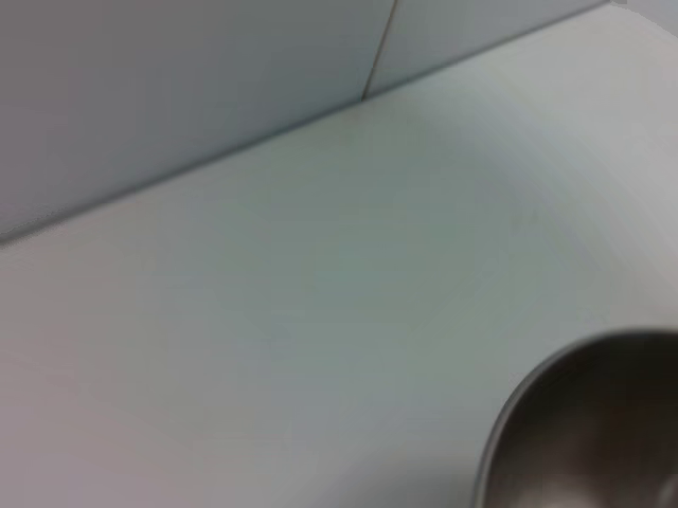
> What's the camera depth reading for the bowl at (593, 445)? Measure in centimeters. Leave out the unit.
26.3
> What's the camera depth reading for pixel (584, 121)? Measure in centimeters. Leave out the unit.
49.5
> What's the camera depth reading for pixel (189, 132)? Measure in centimeters. Leave out the unit.
34.7
> What's the camera depth reading for pixel (623, 79)? Measure in centimeters. Leave out the unit.
55.1
> What's the camera depth reading for pixel (185, 96)? Measure in centimeters. Leave out the unit.
32.6
> What's the camera depth reading for pixel (66, 393)? Measure in centimeters. Leave out the unit.
26.7
> please estimate depth for pixel (279, 167)
Measure in centimeters. Leave out the unit.
38.1
> From where this photo was taken, how far away is pixel (443, 279)? Measure in centimeters. Leave out the unit.
35.6
